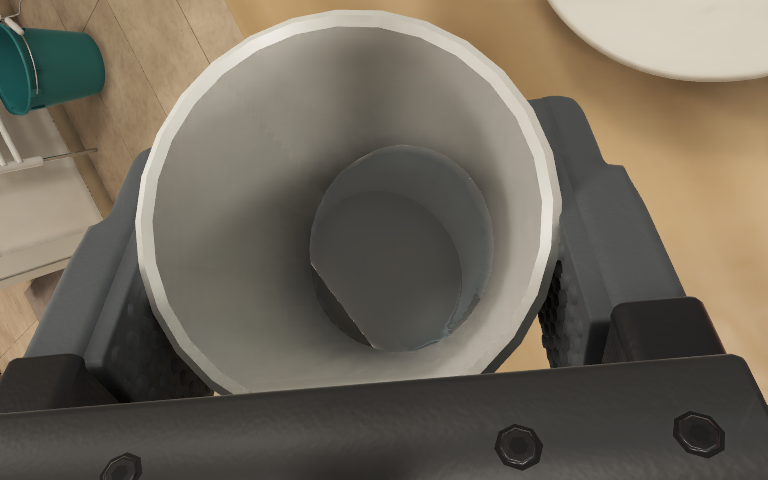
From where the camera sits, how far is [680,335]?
0.07 m

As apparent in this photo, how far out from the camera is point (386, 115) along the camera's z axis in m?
0.14

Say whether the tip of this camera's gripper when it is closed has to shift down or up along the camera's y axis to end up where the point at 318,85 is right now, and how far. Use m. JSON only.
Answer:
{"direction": "up", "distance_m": 0.020}

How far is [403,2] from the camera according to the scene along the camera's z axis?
222mm

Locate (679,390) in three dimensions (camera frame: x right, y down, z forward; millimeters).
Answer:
(31, 16, 62)

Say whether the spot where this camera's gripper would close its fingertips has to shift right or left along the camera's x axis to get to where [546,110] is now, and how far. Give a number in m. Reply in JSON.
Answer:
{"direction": "right", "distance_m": 0.034}

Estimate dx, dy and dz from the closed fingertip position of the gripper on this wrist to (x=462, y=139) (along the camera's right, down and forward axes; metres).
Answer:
(0.021, -0.011, -0.003)

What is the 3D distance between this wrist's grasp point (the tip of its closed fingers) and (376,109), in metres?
0.02

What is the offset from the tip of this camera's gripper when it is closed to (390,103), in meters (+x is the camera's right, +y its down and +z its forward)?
(0.006, -0.019, -0.002)

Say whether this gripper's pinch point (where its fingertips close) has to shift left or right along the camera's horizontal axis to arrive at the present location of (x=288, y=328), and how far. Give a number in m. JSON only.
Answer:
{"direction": "left", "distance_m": 0.019}

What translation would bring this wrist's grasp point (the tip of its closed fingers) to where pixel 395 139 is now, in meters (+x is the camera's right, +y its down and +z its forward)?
(0.007, -0.015, 0.019)

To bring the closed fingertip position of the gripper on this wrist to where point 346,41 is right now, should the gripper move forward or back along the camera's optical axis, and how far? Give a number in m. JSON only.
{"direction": "back", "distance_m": 0.026}

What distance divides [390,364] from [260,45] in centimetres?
8.3

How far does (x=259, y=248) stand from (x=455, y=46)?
7.3cm

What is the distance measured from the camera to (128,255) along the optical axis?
100 millimetres

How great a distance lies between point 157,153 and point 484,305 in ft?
0.25

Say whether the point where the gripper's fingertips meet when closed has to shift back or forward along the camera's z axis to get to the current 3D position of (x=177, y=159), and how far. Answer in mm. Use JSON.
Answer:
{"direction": "back", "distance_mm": 27}

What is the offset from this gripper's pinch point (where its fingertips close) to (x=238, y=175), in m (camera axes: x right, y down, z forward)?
(-0.027, -0.003, -0.004)

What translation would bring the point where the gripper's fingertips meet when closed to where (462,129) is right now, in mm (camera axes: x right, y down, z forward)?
(21, -12, -8)

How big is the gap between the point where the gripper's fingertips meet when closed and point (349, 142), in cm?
2.5
